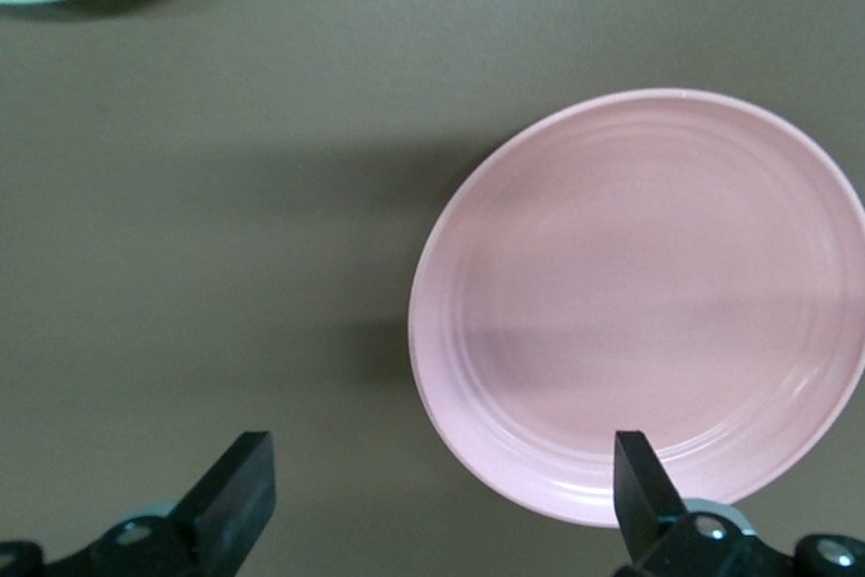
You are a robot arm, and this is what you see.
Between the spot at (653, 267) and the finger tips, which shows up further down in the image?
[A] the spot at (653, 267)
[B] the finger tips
B
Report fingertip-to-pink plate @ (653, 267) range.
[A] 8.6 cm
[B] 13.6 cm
B
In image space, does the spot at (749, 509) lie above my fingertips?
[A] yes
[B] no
B
